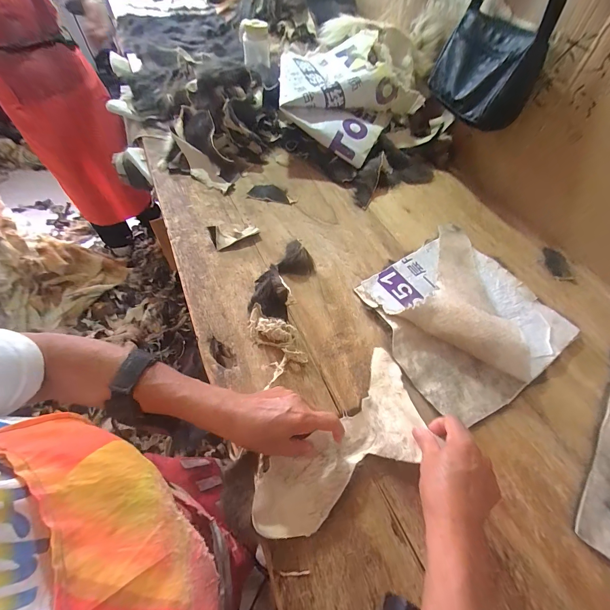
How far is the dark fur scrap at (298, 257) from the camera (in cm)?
53.6
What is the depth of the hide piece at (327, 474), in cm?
36.0
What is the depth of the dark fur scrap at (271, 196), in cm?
66.9
